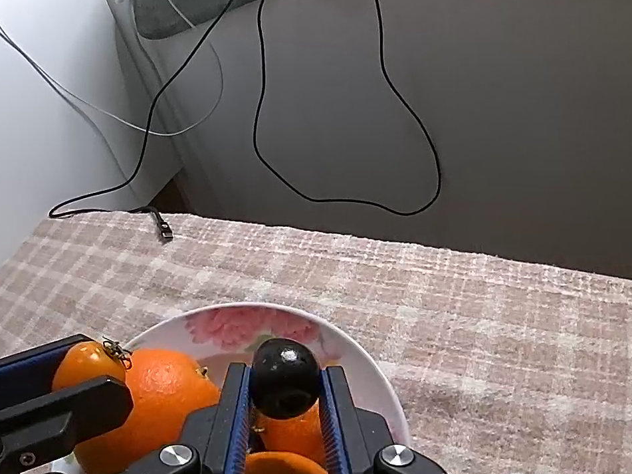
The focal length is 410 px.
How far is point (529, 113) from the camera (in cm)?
37.6
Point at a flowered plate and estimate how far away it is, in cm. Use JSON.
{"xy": [220, 335], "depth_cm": 21.9}
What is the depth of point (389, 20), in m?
0.37
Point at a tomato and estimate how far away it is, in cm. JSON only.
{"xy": [87, 359], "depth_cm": 11.8}
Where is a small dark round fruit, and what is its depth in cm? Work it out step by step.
Pixel: (283, 383)
Opposite edges: (250, 374), (320, 384)
Size in pixels = √((320 − 250)² + (384 − 374)²) = 71 px
True size ≈ 2.0 cm
Depth = focal length × true size ÷ size in pixels = 410 × 2.0 ÷ 71 = 11.5 cm
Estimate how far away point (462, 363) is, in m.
0.20
